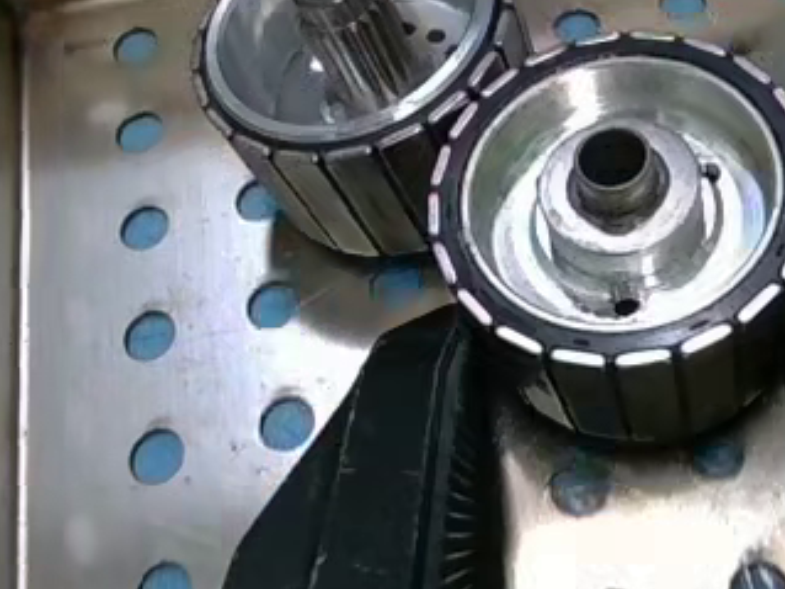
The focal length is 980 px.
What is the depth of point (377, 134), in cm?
10.0
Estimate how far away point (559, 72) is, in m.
0.100
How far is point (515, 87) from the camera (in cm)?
10.0
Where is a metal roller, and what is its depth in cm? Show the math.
Position in the image: (626, 198)
Opposite edges: (586, 431), (652, 35)
Apparent span = sqrt((652 - 586)**2 + (431 - 35)**2) = 401 px
Actual span ~ 4.0 cm
Depth = focal length * actual span / apparent span = 980 * 4.0 / 401 = 9.8 cm
